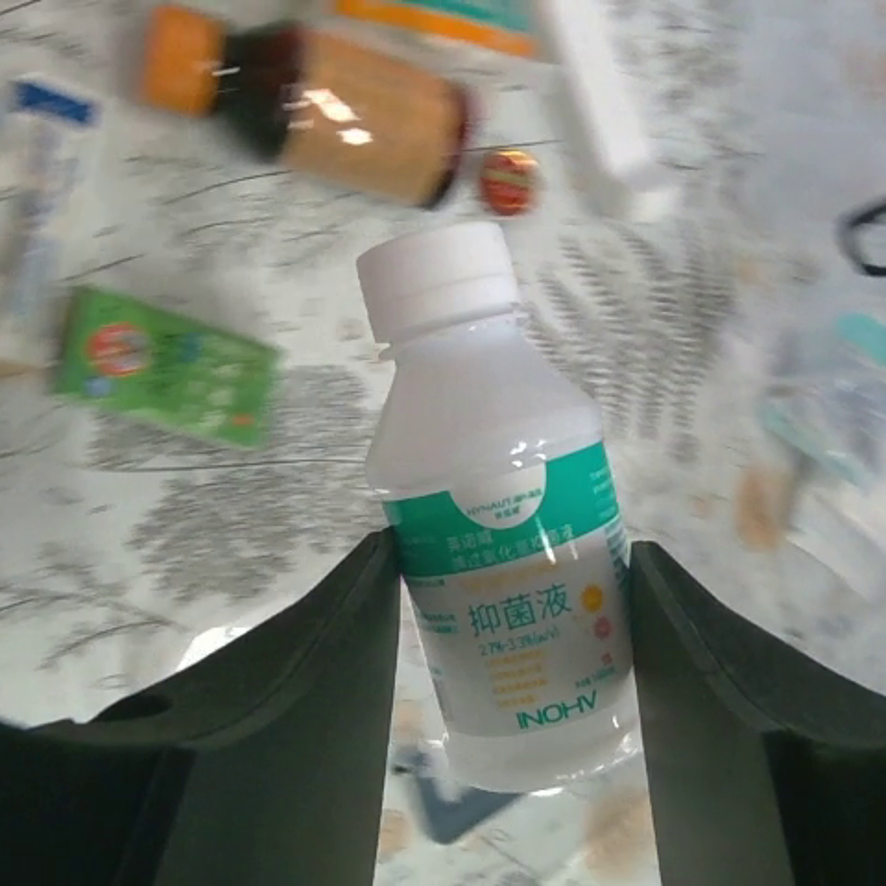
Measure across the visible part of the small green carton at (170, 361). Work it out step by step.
Real size ≈ 3.3 cm
Edge pixels: (153, 422), (183, 316)
Size in pixels = √((183 − 153)² + (422 − 316)²) = 110 px
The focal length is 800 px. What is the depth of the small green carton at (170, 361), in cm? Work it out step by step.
Depth = focal length × real size ÷ size in pixels = 800 × 3.3 ÷ 110 = 24.0 cm
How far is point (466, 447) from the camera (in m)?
0.132
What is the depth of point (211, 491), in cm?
25.9
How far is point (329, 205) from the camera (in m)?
0.282
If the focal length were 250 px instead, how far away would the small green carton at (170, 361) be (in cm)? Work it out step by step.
Depth = focal length × real size ÷ size in pixels = 250 × 3.3 ÷ 110 = 7.5 cm
